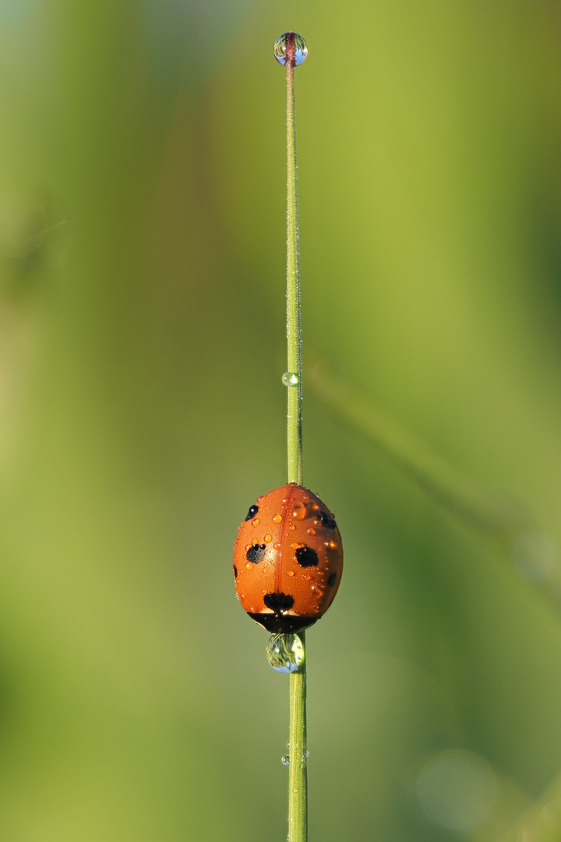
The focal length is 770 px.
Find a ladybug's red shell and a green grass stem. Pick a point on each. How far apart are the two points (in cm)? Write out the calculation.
Ladybug's red shell: at (287, 560), depth ≈ 3.7 cm
Green grass stem: at (293, 281), depth ≈ 3.3 cm
Difference in the image plane ≈ 1.3 cm
Depth difference = 3.7 - 3.3 = 0.4 cm
Total distance = √(difference in the image plane² + depth difference²) = √(1.3² + 0.4²) = 1.4 cm
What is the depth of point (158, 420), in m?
0.052
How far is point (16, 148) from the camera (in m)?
0.050
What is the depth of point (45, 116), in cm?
5.1
